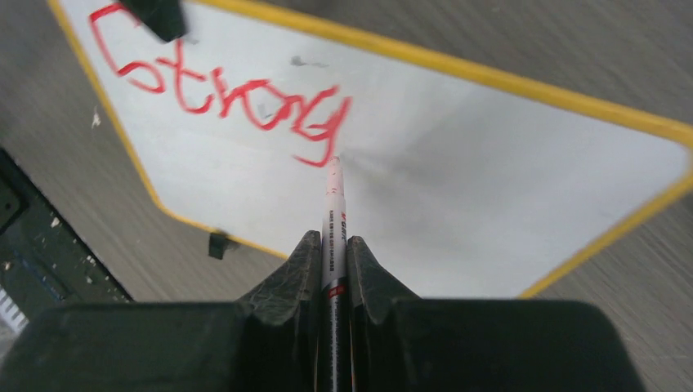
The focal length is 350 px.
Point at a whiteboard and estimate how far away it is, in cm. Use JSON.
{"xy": [498, 183], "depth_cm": 17.1}
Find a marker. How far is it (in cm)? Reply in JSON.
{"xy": [335, 340], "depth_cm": 10.1}
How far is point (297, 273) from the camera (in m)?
0.100
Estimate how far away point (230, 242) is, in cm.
34.0
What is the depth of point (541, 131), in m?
0.144
